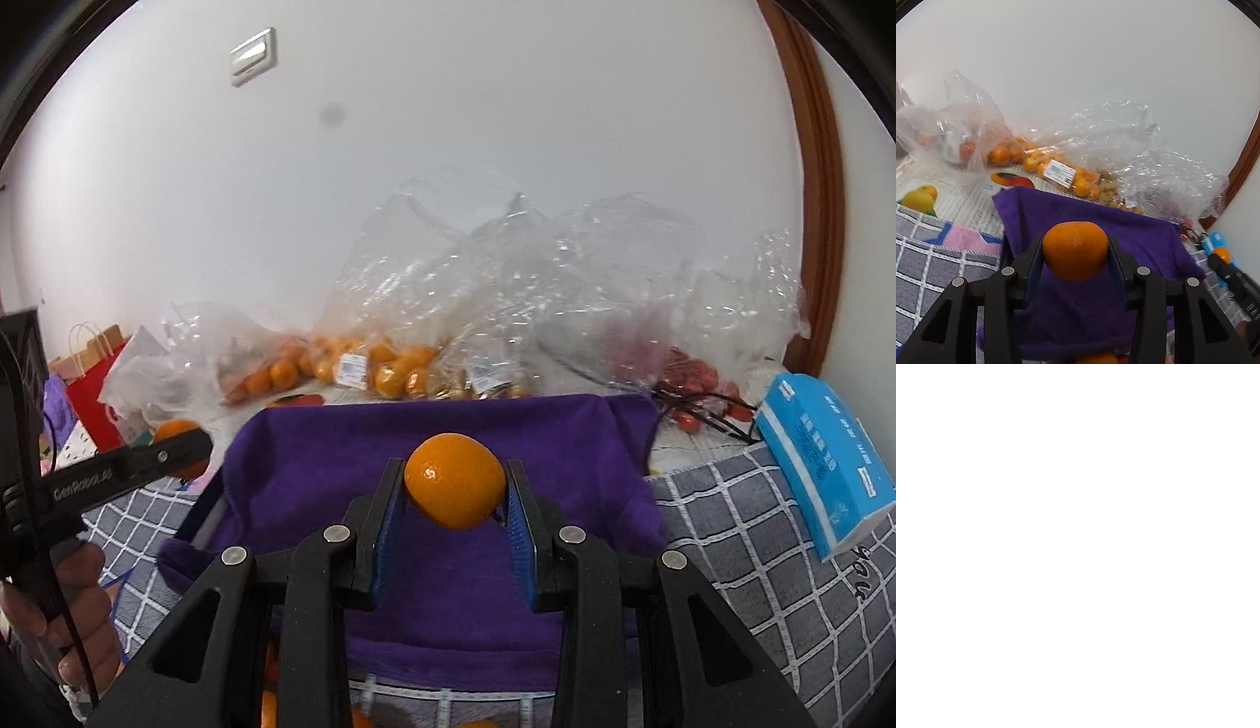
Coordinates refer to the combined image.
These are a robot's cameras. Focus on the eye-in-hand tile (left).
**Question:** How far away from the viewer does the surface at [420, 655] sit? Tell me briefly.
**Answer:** Somewhere near 12.1 centimetres.

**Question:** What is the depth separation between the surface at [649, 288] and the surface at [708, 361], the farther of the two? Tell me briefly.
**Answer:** Approximately 8.0 centimetres.

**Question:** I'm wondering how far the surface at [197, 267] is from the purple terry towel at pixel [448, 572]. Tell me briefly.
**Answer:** Just about 61.0 centimetres.

